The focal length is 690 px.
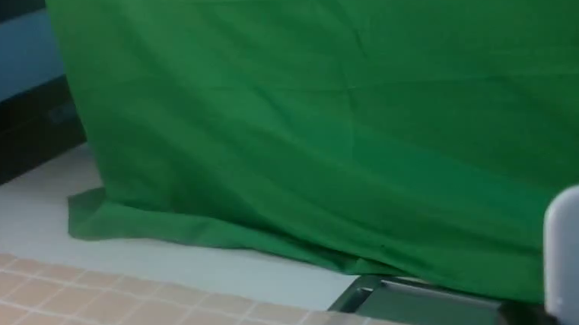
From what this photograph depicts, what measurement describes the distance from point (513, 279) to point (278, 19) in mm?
245

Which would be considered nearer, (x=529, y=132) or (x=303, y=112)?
(x=529, y=132)

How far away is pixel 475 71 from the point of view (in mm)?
428

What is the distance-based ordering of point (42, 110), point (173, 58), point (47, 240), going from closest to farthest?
1. point (173, 58)
2. point (47, 240)
3. point (42, 110)

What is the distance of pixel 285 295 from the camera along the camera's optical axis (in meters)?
0.527

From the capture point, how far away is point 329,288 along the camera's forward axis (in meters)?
0.522

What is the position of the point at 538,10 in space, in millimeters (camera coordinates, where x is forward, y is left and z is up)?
(391, -143, 88)

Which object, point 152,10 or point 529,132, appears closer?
point 529,132

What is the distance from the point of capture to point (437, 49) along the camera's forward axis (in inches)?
17.18

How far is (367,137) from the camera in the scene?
19.41 inches

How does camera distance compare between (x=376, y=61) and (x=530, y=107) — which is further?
(x=376, y=61)

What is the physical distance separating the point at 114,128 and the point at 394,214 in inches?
11.43

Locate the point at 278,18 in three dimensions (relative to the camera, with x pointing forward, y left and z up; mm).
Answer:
(494, 7, 103)

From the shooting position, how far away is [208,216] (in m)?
0.630

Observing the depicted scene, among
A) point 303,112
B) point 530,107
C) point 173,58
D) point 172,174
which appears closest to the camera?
point 530,107

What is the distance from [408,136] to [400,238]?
0.269 feet

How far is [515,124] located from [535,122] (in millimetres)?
13

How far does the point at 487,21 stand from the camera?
41.0 cm

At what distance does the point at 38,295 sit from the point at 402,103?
14.34 inches

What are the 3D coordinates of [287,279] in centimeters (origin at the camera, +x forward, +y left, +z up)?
(54.7, 0.1, -9.4)

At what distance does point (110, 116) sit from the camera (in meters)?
0.643

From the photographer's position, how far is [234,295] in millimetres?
543

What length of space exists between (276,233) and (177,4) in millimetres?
203
